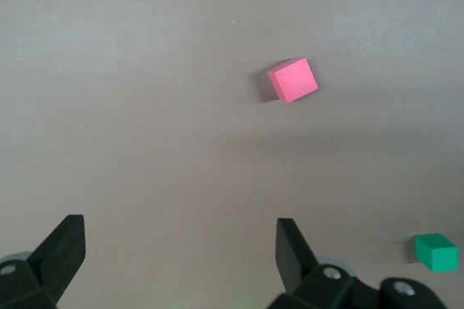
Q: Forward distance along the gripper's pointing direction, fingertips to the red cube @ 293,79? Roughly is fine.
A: approximately 0.41 m
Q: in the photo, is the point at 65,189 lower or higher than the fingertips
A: higher
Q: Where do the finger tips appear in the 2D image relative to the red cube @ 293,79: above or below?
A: below
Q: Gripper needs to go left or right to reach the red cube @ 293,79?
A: right
